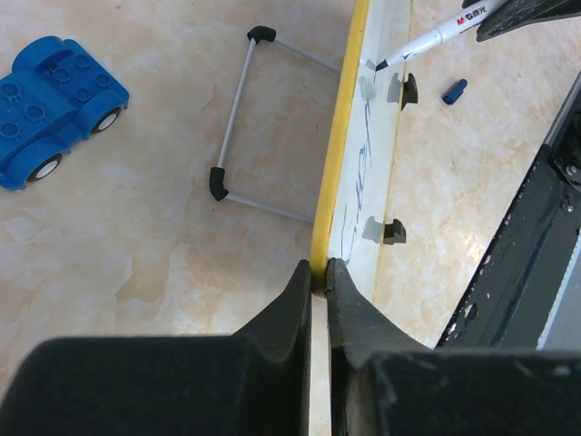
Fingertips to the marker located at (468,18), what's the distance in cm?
14.6 centimeters.

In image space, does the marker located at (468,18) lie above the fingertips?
Yes.

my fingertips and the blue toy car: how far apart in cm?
19.4 centimeters.

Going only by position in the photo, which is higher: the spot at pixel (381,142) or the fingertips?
The spot at pixel (381,142).

